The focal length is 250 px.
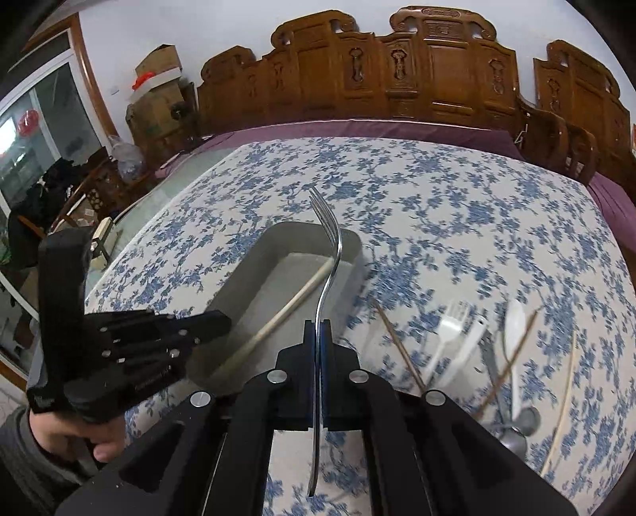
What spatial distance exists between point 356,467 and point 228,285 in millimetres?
219

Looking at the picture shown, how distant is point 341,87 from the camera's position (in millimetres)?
1022

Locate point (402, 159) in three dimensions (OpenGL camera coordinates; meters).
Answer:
(0.181, 0.230, -0.460)

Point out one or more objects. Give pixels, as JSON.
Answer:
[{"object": "metal fork", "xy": [338, 249]}]

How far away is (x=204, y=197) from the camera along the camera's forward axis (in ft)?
1.746

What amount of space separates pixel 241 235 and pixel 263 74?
139.3cm

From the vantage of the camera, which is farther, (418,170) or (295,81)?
(295,81)

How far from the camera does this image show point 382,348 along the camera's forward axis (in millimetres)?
222

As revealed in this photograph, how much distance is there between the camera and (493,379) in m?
0.168

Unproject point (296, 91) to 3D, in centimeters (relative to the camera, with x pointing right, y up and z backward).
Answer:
(-11.5, 101.7, -114.0)

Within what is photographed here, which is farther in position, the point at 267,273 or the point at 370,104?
the point at 370,104

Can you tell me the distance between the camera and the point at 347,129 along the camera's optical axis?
3.173ft

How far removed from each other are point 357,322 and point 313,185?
29.8cm

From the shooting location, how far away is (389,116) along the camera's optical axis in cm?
100.6

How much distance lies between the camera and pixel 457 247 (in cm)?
28.0

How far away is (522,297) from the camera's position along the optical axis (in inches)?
8.28

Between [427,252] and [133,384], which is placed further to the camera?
[427,252]

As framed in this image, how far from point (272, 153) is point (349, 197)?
35.4 centimetres
